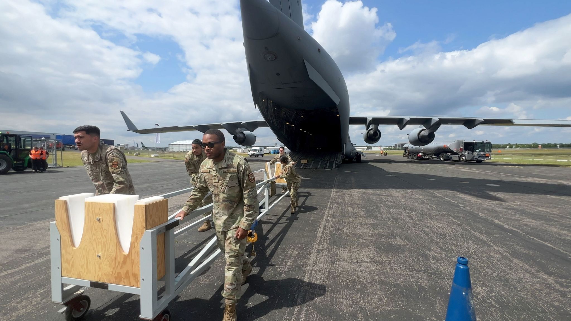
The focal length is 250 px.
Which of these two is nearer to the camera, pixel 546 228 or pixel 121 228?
pixel 121 228

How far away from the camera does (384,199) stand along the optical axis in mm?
7578

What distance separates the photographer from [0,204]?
6586mm

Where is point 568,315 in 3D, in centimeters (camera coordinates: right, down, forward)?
(276, 151, 239)

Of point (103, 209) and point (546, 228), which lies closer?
point (103, 209)

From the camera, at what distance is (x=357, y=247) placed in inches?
156

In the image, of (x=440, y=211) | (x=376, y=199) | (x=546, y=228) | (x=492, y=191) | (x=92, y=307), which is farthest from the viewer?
(x=492, y=191)

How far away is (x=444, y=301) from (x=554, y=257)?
263cm

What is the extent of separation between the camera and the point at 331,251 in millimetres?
3799

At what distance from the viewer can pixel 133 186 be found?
3.18m

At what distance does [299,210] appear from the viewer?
20.8ft

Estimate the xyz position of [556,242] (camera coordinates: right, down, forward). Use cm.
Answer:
(469, 143, 425)

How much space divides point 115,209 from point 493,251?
5156mm

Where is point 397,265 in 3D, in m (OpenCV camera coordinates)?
(1.54, 1.44, 3.38)

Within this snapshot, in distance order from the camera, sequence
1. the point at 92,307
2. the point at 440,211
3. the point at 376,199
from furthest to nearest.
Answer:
the point at 376,199 > the point at 440,211 > the point at 92,307

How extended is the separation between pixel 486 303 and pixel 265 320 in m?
2.31

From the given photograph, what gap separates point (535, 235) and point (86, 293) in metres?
7.10

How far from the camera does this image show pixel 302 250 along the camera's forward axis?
3816 millimetres

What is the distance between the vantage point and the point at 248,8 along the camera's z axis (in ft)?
23.0

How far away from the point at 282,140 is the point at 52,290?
1474cm

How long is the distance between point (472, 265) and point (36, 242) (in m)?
6.76

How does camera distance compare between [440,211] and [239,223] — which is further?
[440,211]

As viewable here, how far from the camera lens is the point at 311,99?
11.4 m
